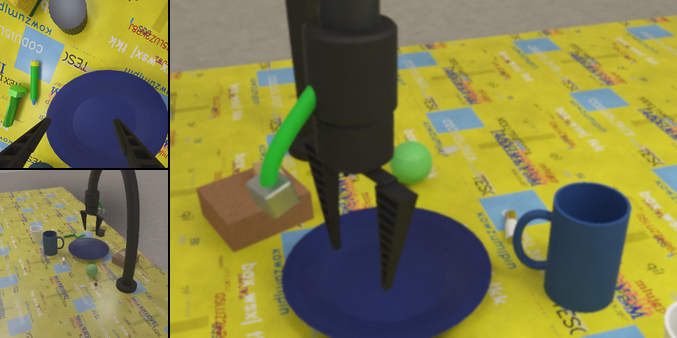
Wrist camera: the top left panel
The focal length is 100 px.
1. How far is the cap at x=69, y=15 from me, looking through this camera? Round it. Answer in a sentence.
The cap at x=69, y=15 lies at roughly 5 inches from the camera.
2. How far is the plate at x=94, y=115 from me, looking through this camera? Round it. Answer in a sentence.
The plate at x=94, y=115 lies at roughly 7 inches from the camera.
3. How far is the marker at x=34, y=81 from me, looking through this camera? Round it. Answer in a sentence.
The marker at x=34, y=81 lies at roughly 7 inches from the camera.
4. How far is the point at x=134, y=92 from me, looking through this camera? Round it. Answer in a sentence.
The point at x=134, y=92 lies at roughly 6 inches from the camera.
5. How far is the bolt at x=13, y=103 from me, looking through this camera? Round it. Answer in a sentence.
The bolt at x=13, y=103 lies at roughly 7 inches from the camera.
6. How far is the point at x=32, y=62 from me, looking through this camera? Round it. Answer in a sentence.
The point at x=32, y=62 lies at roughly 7 inches from the camera.
